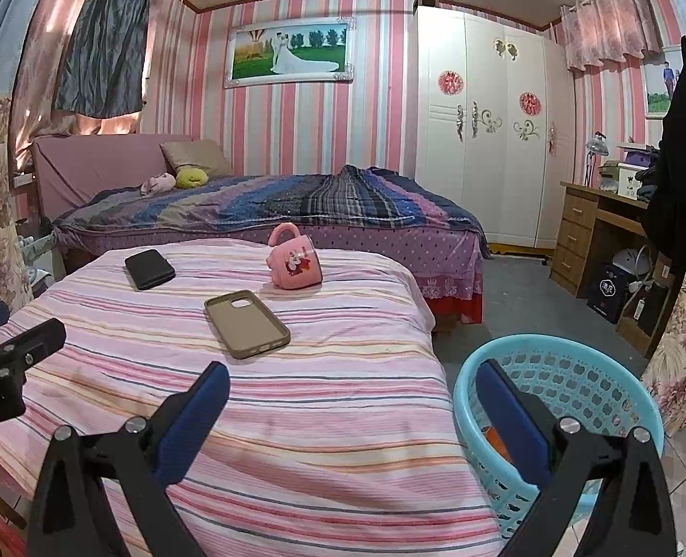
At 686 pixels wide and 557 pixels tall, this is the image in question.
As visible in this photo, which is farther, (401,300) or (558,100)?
(558,100)

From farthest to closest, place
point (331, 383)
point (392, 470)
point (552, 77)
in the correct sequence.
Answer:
point (552, 77)
point (331, 383)
point (392, 470)

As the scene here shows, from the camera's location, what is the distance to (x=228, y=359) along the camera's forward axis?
0.298 m

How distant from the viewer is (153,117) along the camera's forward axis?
6.844ft

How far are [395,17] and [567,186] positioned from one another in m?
2.312

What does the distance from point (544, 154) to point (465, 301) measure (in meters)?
2.020

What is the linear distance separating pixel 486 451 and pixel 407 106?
118.98 inches

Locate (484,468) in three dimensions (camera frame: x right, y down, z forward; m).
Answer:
(0.108, 0.148, 0.181)

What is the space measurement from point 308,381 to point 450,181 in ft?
7.585

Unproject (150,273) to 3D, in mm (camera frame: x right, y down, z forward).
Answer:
(-351, -8, 469)

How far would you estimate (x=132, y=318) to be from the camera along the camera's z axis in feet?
1.162

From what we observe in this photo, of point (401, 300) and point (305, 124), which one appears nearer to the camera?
point (401, 300)

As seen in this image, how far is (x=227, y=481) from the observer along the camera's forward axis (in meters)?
0.168

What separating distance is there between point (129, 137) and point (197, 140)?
1064 millimetres

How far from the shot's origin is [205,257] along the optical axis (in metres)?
0.548

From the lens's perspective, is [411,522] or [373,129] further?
[373,129]

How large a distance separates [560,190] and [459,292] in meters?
2.082

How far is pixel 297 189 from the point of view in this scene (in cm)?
144.4

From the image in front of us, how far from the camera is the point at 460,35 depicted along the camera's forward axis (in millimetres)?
1741

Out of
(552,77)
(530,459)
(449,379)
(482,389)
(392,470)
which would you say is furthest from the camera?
(552,77)

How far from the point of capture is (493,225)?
2.337 meters

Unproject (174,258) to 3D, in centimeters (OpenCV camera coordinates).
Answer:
(-34.3, -3.9, 54.4)

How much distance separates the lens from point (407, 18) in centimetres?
214.8
